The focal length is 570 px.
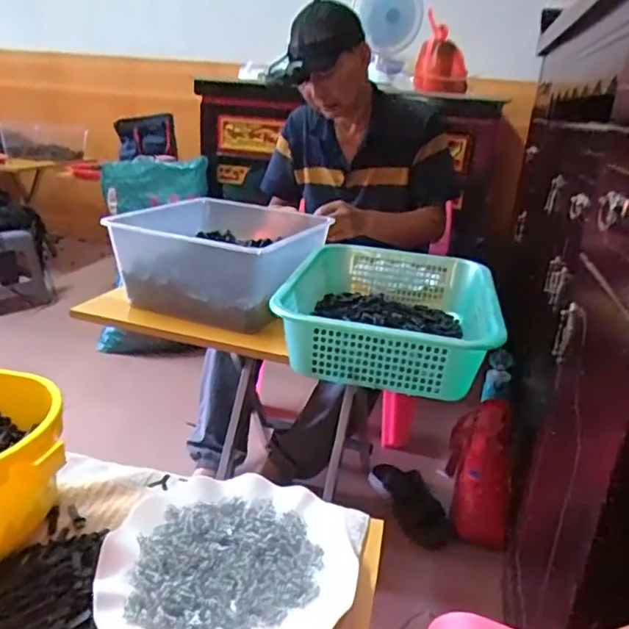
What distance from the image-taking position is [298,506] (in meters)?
0.485

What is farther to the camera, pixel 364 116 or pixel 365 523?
pixel 364 116

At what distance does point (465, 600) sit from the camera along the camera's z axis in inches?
45.57

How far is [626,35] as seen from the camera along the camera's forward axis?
79.0 cm

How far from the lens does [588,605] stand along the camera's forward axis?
0.582m

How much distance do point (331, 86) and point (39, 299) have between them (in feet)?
5.368

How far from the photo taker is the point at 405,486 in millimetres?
1336

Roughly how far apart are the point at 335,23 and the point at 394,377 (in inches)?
28.92

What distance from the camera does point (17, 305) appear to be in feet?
7.429

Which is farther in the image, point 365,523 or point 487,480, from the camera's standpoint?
point 487,480

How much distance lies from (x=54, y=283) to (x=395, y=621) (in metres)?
1.895

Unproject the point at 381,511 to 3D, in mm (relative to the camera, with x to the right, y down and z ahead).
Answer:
(155, 456, 1311)

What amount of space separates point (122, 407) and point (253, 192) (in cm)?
125.1

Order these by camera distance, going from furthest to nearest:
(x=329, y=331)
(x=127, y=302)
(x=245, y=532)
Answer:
1. (x=127, y=302)
2. (x=329, y=331)
3. (x=245, y=532)

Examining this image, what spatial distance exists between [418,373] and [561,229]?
2.635 ft

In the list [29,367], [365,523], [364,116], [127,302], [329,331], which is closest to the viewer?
[365,523]

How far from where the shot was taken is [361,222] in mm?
1230

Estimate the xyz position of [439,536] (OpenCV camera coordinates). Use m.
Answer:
(0.284, 0.504, 1.287)

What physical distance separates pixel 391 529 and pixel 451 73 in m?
1.532

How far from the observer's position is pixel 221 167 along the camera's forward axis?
183.7cm

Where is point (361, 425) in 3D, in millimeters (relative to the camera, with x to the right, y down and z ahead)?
(121, 284, 1447)

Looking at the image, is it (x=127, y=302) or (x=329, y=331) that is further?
(x=127, y=302)

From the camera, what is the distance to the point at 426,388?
2.390 ft
